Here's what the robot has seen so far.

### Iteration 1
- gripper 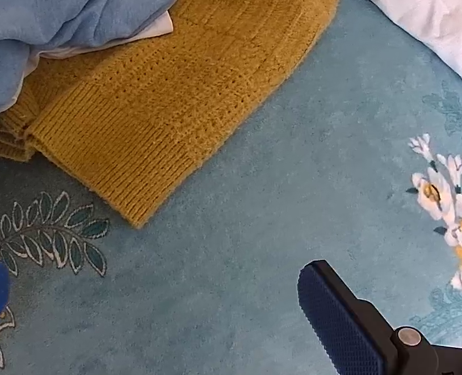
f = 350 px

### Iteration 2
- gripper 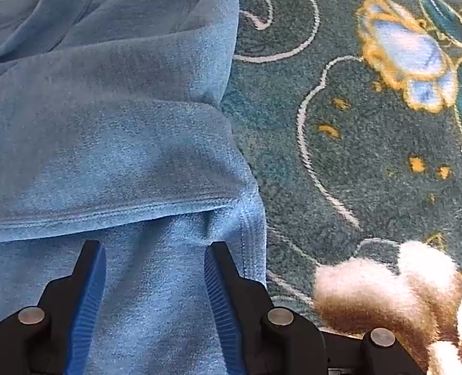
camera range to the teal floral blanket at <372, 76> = 192 mm
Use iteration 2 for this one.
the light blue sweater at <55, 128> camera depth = 147 mm
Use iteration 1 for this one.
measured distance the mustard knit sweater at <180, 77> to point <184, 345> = 225 mm
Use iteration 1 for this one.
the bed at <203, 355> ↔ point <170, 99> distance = 211 mm
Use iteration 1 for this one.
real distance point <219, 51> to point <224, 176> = 114 mm
